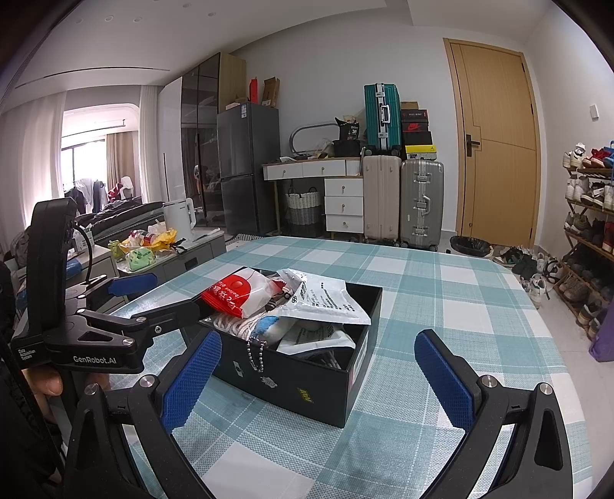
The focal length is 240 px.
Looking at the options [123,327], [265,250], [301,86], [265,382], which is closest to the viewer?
[123,327]

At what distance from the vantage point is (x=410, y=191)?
1647 mm

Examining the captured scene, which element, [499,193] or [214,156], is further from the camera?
[214,156]

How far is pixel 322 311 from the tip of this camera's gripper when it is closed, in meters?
0.04

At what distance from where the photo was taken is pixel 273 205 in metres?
2.38

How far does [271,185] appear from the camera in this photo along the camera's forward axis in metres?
2.30

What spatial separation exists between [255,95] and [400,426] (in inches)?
114.93

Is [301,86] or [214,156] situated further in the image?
[214,156]

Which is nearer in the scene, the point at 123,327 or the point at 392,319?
the point at 123,327

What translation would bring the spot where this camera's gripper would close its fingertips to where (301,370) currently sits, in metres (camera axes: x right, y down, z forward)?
(-0.012, 0.033, 0.016)

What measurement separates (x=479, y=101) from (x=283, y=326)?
2.52 metres

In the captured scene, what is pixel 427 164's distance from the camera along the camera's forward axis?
1.51 m

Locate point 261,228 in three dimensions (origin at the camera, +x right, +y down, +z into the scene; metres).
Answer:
(-0.585, -0.384, 2.366)

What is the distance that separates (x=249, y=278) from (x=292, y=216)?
6.609ft

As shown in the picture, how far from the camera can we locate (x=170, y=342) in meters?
0.25

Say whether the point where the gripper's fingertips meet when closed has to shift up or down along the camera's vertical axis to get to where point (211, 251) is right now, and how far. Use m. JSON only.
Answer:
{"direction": "up", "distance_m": 0.108}

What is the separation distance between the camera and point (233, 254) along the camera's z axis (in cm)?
56.9

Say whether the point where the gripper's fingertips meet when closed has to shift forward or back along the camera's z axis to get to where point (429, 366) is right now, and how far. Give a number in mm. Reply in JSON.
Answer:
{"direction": "back", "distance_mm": 47}

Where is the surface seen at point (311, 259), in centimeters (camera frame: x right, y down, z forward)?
(-1.5, -1.5, 51.2)

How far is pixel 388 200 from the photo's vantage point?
1.76m

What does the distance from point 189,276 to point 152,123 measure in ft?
11.86

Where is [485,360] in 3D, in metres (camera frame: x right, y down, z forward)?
(0.188, 0.106, 0.201)

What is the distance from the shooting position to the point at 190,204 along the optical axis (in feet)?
3.66

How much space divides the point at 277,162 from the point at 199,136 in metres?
1.29

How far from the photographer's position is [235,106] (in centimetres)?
190.9

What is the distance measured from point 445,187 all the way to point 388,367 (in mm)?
2203

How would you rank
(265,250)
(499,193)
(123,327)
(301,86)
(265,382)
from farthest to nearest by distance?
(301,86) → (499,193) → (265,250) → (265,382) → (123,327)
